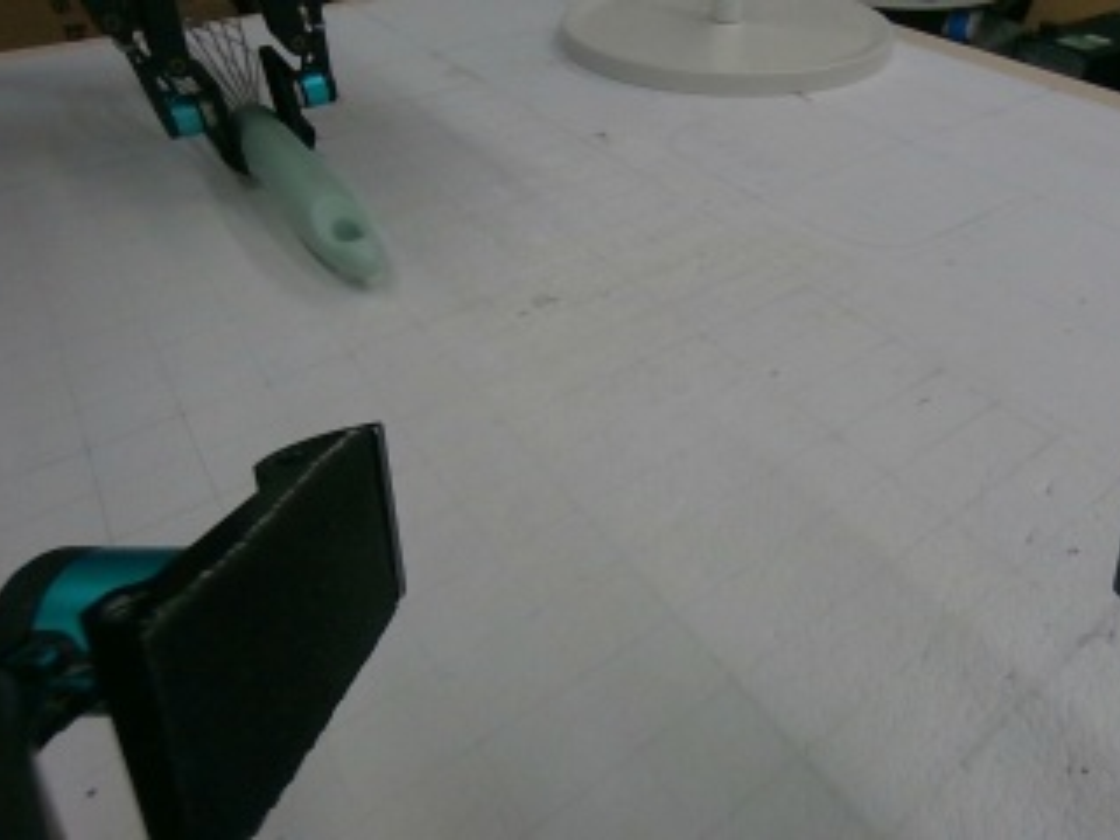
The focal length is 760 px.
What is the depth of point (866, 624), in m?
0.168
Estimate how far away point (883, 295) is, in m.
0.267
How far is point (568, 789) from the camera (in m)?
0.141
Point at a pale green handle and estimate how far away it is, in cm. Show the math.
Location: (327, 218)
Opposite edges: (283, 214), (330, 172)
Size in the image = √((330 − 283)² + (214 − 172)²) = 63 px
Real size ≈ 2.3 cm
Depth = focal length × real size ÷ size in the image = 760 × 2.3 ÷ 63 = 27.7 cm
